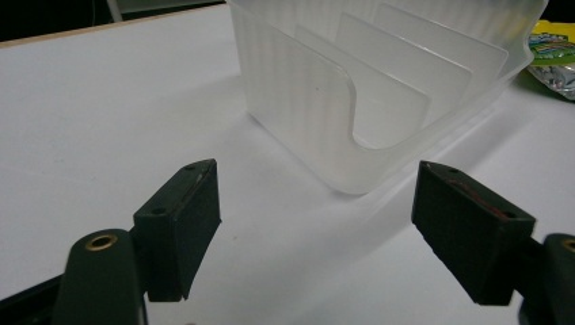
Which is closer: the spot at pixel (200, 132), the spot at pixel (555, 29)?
spot at pixel (200, 132)
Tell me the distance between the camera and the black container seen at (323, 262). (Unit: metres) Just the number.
can't see any black container
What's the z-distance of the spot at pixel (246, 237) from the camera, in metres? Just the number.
0.174
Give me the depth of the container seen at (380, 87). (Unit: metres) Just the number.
0.200
